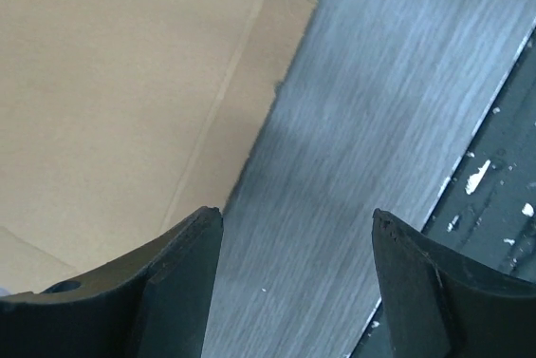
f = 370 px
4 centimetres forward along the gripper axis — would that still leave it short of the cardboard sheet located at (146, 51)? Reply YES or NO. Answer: YES.
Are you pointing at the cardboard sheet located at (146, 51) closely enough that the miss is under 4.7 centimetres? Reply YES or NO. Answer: NO.
